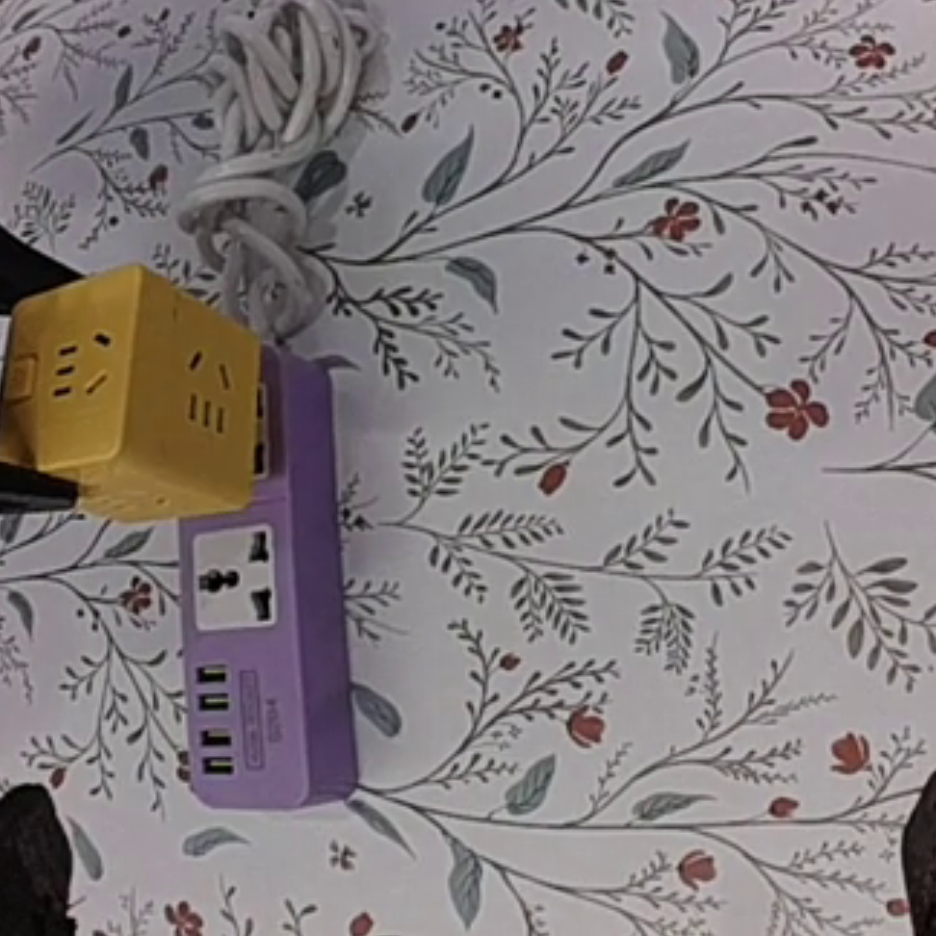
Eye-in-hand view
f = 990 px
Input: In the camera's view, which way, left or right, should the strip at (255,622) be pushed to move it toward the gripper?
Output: right
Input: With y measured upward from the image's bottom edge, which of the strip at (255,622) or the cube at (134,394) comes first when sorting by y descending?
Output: the cube
